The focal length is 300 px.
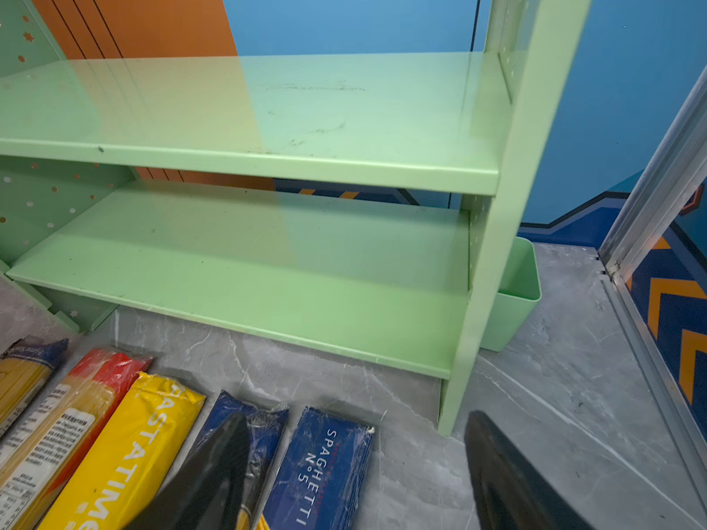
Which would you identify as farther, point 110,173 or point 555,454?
point 110,173

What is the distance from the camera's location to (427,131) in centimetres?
14.4

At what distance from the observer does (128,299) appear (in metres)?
0.299

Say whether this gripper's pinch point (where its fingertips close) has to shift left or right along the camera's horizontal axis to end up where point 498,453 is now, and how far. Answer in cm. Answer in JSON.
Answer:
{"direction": "right", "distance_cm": 3.4}

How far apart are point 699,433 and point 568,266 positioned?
0.709 feet

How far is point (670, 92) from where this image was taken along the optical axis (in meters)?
0.336

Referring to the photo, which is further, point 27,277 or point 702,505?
point 27,277

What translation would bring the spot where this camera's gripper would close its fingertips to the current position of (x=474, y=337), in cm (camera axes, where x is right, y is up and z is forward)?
(7.2, 0.7, 8.4)

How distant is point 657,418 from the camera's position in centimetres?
29.7

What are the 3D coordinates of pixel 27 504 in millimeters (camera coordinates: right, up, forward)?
(-295, -204, 284)

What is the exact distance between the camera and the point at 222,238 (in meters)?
0.349

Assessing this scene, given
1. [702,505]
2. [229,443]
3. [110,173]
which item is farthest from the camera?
[110,173]

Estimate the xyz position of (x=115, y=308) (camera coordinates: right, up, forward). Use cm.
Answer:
(-36.2, -6.2, 46.7)

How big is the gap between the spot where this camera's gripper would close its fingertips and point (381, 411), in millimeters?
255

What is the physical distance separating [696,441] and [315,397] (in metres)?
0.384

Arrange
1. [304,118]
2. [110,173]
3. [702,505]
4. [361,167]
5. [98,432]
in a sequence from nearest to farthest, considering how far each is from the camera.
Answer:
[361,167], [304,118], [702,505], [98,432], [110,173]

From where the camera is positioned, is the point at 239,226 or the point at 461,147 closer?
the point at 461,147

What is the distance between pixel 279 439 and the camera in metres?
0.306

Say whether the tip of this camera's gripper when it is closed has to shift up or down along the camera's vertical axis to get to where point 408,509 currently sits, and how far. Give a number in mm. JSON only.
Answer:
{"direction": "down", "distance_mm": 156}

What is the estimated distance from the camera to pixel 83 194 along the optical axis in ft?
1.352

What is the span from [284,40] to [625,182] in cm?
51.6

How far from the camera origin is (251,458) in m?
0.087

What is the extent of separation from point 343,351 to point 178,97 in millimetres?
215

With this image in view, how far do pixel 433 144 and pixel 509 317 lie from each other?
236mm

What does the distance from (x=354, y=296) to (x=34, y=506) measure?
1.135 ft

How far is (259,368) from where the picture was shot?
0.377m

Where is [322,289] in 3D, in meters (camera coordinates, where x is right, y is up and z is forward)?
(-0.029, -0.021, 0.284)
